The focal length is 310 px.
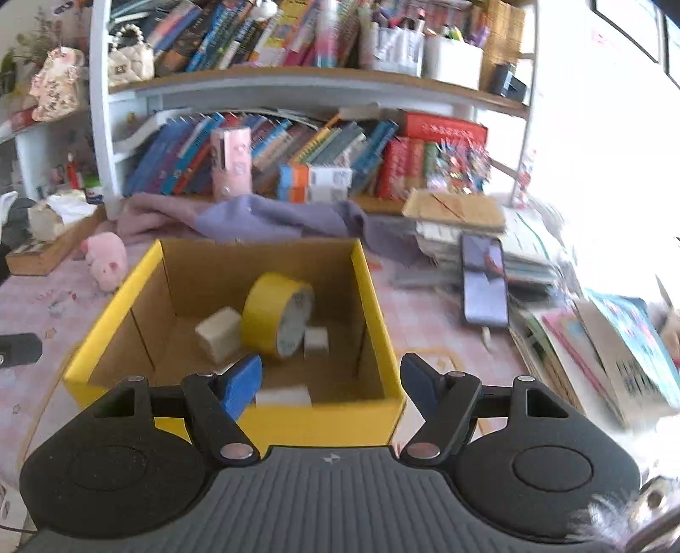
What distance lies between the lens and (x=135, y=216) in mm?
536

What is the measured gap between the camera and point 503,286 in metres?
0.420

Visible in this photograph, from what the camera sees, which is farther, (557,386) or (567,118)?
(567,118)

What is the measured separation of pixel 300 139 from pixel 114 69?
0.462 metres

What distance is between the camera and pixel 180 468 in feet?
0.152

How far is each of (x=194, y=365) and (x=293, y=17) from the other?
660 millimetres

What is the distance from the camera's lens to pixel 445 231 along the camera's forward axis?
0.485 meters

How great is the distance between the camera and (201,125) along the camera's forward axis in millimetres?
599

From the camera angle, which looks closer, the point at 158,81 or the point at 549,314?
the point at 549,314

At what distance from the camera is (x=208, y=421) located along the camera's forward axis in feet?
0.213

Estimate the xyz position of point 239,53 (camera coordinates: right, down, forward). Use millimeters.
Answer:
(-188, -482, 522)

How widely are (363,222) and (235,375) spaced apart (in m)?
0.516

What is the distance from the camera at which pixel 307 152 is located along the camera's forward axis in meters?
0.643

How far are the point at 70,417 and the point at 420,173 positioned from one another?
0.825 metres

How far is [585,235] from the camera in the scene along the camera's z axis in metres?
0.777

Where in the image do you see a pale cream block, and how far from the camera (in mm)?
(219, 334), 324 mm

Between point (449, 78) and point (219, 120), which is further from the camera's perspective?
point (219, 120)

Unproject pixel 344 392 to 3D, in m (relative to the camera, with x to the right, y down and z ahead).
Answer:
(0.016, 0.114, 0.316)

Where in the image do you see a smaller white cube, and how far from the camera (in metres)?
(316,342), 0.342 metres
